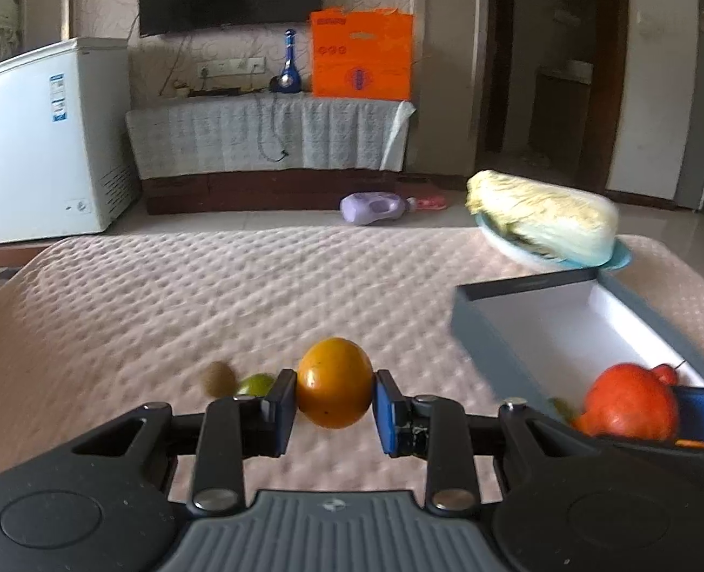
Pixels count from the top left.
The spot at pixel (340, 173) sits 168.5 centimeters from the camera.
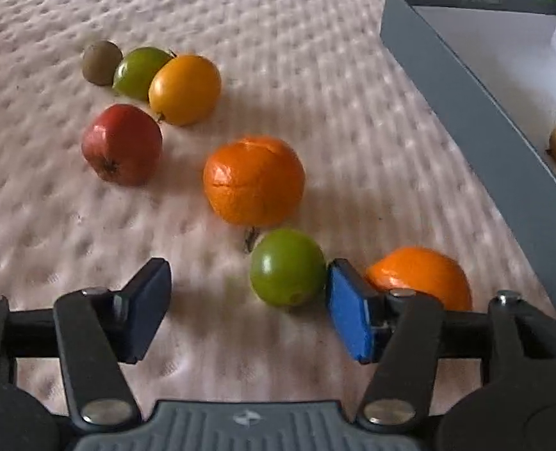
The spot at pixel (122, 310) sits 11.1 centimeters from the camera.
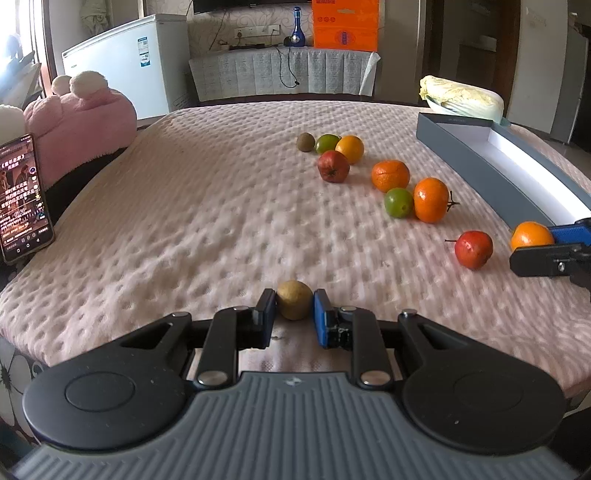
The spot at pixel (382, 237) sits 22.0 centimeters from the camera.
